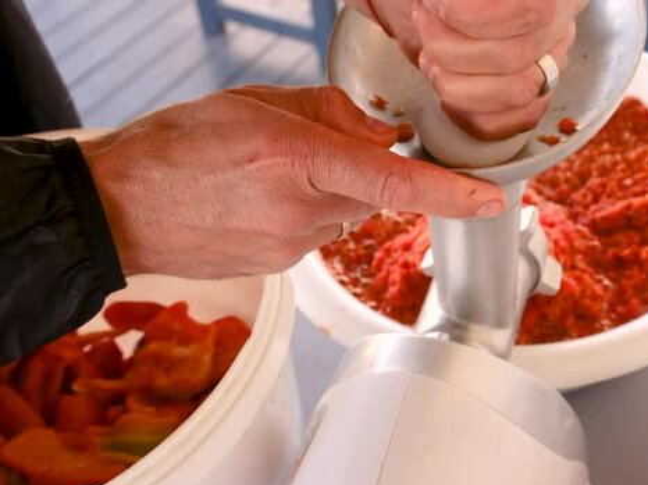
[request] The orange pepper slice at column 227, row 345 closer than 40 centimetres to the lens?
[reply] no
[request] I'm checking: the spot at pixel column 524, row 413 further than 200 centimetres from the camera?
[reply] no
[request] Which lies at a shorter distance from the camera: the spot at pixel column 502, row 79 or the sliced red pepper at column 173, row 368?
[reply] the spot at pixel column 502, row 79
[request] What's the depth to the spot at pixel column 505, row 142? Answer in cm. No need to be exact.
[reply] 69 centimetres
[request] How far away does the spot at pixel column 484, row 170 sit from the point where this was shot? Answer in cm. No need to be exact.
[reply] 68 centimetres
